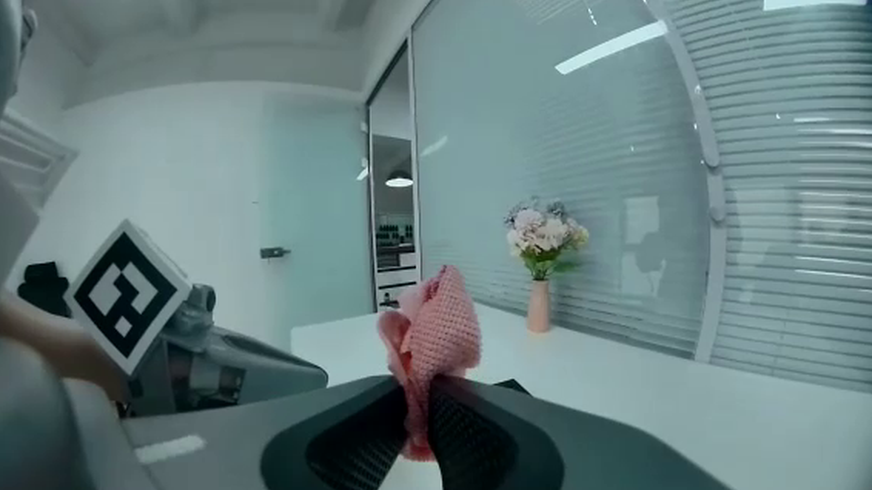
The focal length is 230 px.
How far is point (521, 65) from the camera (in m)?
0.557
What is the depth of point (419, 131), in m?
1.133
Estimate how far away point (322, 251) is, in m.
1.847
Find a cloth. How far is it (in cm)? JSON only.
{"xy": [427, 338], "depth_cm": 10.5}
